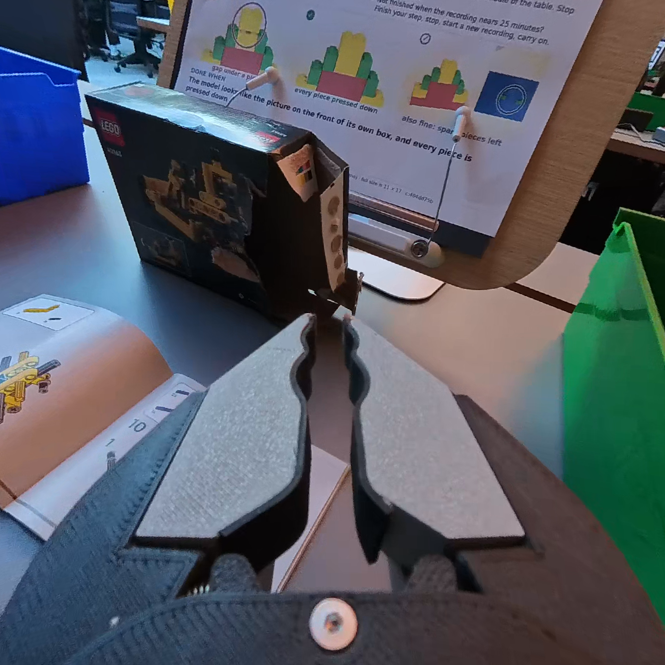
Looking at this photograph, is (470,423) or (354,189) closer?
(470,423)

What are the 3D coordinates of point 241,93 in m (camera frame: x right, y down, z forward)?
(-0.071, -0.185, 0.318)

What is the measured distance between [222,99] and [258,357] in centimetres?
29.6

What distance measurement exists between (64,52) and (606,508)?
163.4 centimetres

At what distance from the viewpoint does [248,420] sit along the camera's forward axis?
86 millimetres

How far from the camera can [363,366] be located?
10.5 centimetres

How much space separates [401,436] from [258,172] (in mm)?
185

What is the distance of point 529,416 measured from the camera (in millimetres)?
255

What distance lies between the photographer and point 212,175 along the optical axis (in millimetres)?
241

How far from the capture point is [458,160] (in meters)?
0.27

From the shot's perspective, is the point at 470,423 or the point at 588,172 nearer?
the point at 470,423

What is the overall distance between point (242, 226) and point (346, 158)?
3.89 inches

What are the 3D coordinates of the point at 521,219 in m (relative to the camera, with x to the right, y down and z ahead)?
(0.123, -0.072, 0.259)

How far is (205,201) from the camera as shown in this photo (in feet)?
0.85

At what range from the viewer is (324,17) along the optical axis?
0.29 meters

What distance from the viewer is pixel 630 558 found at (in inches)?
4.99

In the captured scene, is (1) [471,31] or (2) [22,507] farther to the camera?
(1) [471,31]
